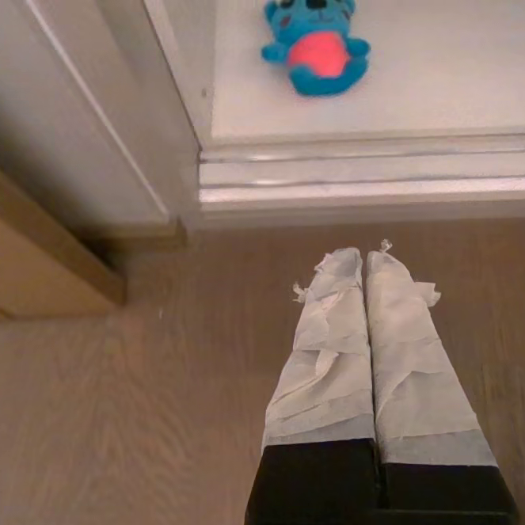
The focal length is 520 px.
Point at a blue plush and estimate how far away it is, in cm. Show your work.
Location: (310, 21)
Endpoints: (263, 47), (370, 47)
Span in the image = 370 - 263 = 107 px
True span ≈ 15.1 cm
Distance from the camera = focal length · true span / span in the image = 520 · 15.1 / 107 = 73.4 cm
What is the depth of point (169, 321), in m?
0.739
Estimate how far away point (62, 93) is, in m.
0.468
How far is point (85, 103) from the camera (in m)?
0.485
